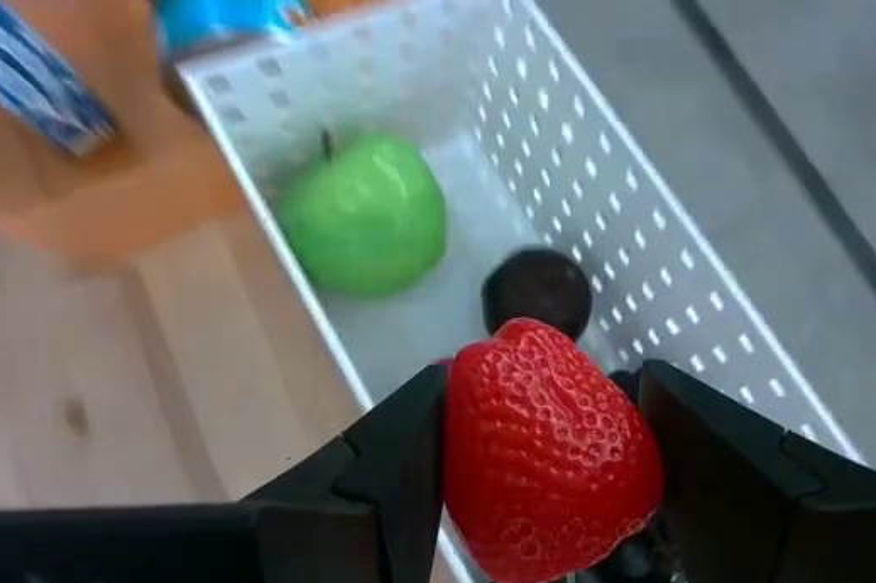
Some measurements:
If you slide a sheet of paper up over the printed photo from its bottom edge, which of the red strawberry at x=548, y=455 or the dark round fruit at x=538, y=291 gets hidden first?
the red strawberry
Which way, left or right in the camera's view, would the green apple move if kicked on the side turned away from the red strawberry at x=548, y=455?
right
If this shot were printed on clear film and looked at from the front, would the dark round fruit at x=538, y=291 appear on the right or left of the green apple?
right
